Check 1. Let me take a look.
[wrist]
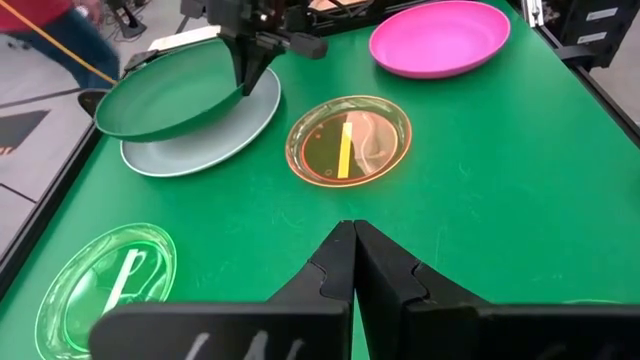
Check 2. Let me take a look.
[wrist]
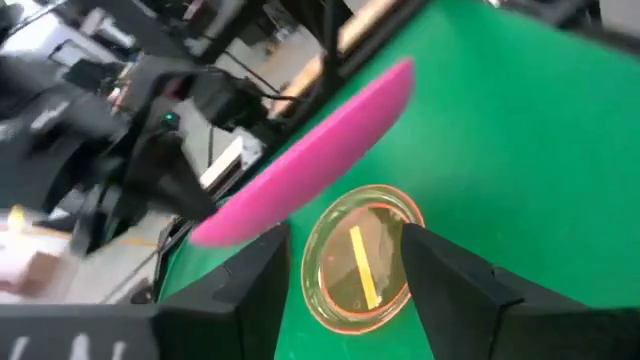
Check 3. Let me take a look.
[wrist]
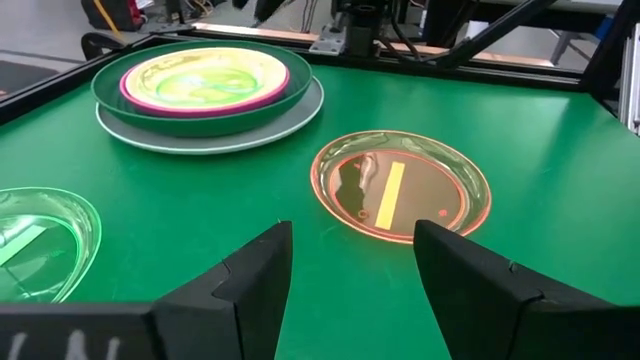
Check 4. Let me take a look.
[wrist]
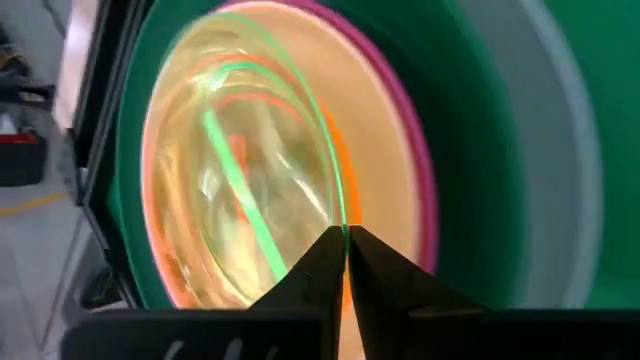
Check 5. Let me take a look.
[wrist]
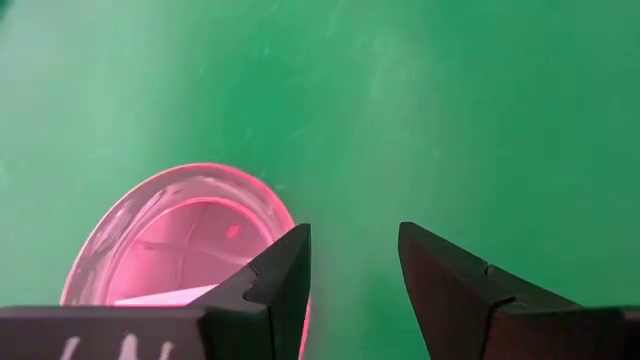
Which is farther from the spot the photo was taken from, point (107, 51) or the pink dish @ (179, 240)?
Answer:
Point (107, 51).
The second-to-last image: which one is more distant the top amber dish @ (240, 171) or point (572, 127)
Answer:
The top amber dish @ (240, 171).
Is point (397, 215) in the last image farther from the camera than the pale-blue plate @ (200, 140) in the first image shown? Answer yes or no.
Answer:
No.
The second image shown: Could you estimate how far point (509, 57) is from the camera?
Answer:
Around 12.4 inches.
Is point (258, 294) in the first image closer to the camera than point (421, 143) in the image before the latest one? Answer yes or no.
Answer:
No.
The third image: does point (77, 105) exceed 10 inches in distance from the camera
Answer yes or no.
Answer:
Yes.
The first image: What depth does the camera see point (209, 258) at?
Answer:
Around 13.8 inches.
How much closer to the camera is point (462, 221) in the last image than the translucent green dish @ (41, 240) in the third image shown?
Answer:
3.0 inches.
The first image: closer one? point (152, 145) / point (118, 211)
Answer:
Point (118, 211).
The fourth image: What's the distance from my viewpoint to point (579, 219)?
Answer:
Around 3.6 inches.
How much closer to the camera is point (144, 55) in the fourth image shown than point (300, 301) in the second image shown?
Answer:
6.4 inches.
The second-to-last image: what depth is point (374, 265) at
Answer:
Around 3.0 inches.
